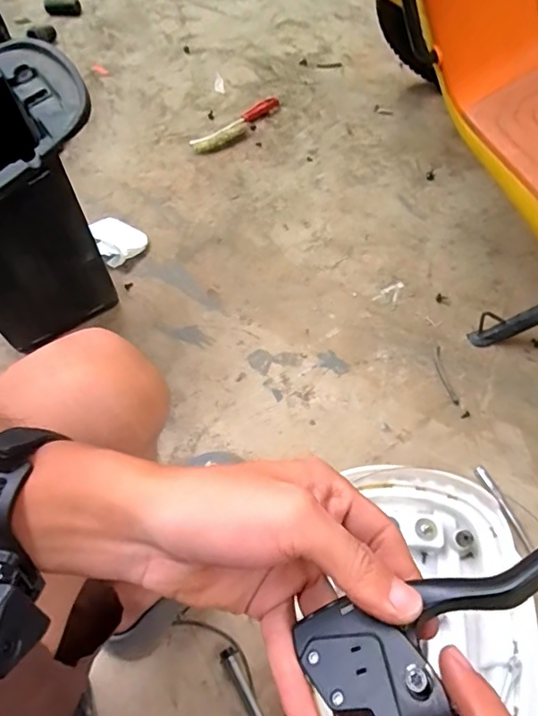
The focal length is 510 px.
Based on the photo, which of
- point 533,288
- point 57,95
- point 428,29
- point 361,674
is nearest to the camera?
point 361,674

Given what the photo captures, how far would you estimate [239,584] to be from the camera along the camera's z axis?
0.762 feet

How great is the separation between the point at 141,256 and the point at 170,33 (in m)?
0.730

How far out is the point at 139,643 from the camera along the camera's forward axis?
61.2cm

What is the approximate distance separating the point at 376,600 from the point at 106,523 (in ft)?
0.386

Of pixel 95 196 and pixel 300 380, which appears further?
pixel 95 196

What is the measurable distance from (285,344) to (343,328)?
101 millimetres

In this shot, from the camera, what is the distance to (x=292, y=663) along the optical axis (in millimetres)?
208

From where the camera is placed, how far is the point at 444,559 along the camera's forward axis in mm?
651

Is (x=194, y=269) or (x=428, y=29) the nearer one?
(x=428, y=29)

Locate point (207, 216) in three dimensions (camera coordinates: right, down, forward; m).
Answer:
(-0.119, -0.276, 0.987)

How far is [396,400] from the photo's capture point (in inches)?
30.55

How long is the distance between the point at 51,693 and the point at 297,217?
2.694 ft

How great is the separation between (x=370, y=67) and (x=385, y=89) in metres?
0.097

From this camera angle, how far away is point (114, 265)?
3.031 feet

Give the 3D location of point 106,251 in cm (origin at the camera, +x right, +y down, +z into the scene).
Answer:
(-29.1, -19.2, 90.8)

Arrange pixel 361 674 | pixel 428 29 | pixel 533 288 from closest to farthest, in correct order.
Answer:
pixel 361 674
pixel 428 29
pixel 533 288

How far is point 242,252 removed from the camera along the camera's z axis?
3.046 ft

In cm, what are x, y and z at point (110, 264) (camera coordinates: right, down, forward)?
(-28.9, -17.0, 92.1)

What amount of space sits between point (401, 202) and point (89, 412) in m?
0.853

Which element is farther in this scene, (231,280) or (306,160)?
(306,160)

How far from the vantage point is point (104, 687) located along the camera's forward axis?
59.9 cm

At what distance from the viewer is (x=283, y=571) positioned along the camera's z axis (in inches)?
9.42
